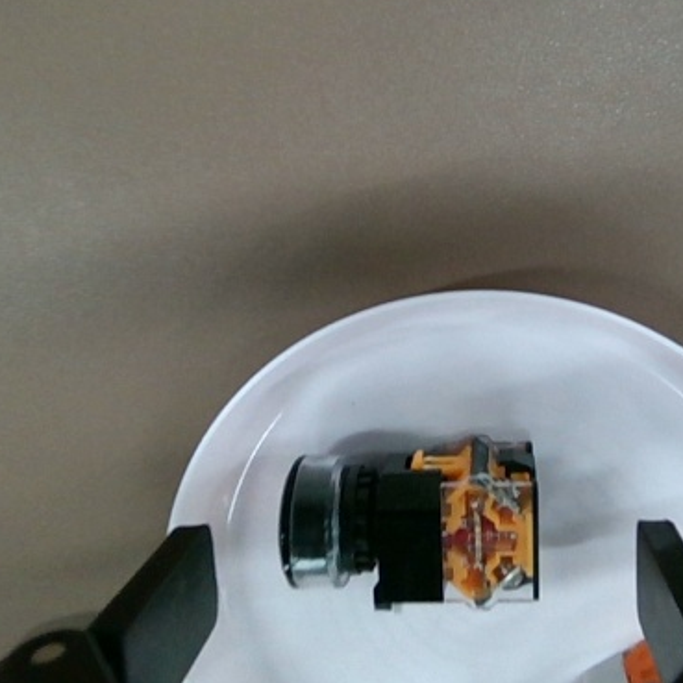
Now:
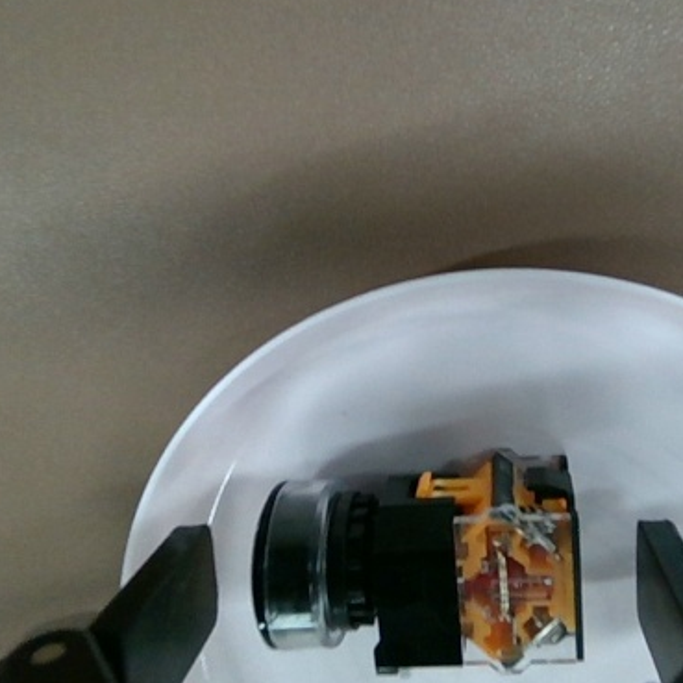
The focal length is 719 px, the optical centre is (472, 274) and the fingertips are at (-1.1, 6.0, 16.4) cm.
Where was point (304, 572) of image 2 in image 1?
[321, 525]
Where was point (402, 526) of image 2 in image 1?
[399, 491]
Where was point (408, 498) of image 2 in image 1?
[404, 469]
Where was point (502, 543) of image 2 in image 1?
[478, 504]
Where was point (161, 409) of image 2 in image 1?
[202, 396]
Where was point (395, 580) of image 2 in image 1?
[392, 532]
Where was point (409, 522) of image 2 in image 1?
[405, 488]
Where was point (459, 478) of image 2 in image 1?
[446, 455]
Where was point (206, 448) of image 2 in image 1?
[238, 430]
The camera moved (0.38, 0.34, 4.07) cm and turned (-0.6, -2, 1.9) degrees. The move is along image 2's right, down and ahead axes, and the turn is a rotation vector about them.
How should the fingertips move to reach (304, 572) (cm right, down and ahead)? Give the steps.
In image 1: (321, 525)
Lens distortion: small
Without the rotation = (321, 525) rotated by (0.6, 2, -1.9) degrees = (356, 519)
Shift in y = 519 - 572 = -53 px
Pixels from centre = 519 - 274 = 245 px
Depth = (focal length * move down - pixels from centre * move ahead) / shift = (719 * 0.34 - 245 * 4.07) / (-53) = (244.46 - 997.15) / (-53) = -752.69 / (-53) = 14.2 cm
Right of the camera = (x - centre x) * depth / focal length = (304 - 472) * 14.2 / 719 = -3.3 cm
Down from the camera = (y - centre y) * depth / focal length = (572 - 274) * 14.2 / 719 = 5.9 cm
Offset = (right, down, depth) - fingertips = (-3.3, 5.9, 14.2) - (-1.1, 6.0, 16.4) = (-2.2, -0.1, -2.2) cm
Between the fingers? maybe
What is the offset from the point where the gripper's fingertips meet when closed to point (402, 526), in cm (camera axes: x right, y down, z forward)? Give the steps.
In image 1: (399, 491)
Lens distortion: small
Without the rotation = (399, 491) rotated by (0.6, 2, -1.9) degrees = (432, 484)
Shift in y = 484 - 526 = -42 px
Pixels from centre = 484 - 274 = 210 px
Depth = (focal length * move down - pixels from centre * move ahead) / shift = (719 * 0.34 - 210 * 4.07) / (-42) = (244.46 - 854.7) / (-42) = -610.24 / (-42) = 14.5 cm
Right of the camera = (x - centre x) * depth / focal length = (402 - 472) * 14.5 / 719 = -1.4 cm
Down from the camera = (y - centre y) * depth / focal length = (526 - 274) * 14.5 / 719 = 5.1 cm
Offset = (right, down, depth) - fingertips = (-1.4, 5.1, 14.5) - (-1.1, 6.0, 16.4) = (-0.3, -0.9, -1.9) cm
Between the fingers? maybe
